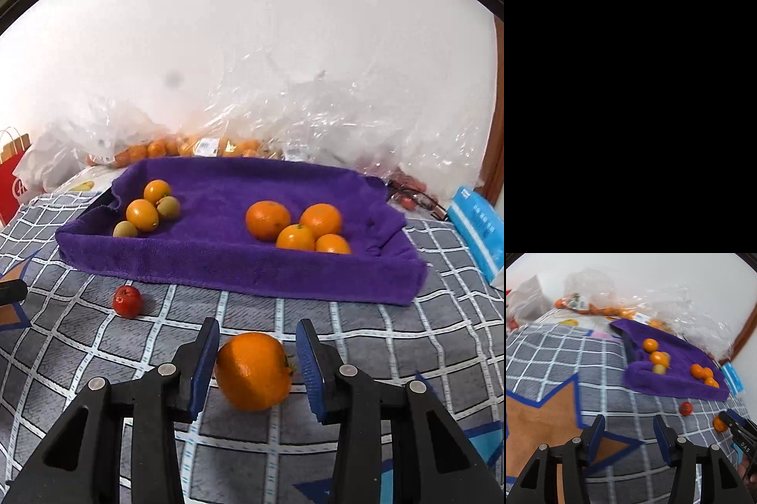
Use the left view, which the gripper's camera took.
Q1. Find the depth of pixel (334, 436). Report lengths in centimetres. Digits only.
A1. 9.5

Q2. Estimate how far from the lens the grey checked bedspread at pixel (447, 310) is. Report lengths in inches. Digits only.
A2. 6.1

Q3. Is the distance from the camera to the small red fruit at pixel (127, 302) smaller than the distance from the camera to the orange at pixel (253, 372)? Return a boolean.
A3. False

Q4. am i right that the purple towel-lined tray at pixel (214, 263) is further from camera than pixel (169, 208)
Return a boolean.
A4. False

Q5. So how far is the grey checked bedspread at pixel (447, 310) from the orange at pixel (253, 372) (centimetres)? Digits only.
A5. 18.5

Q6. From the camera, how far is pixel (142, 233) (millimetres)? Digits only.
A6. 227

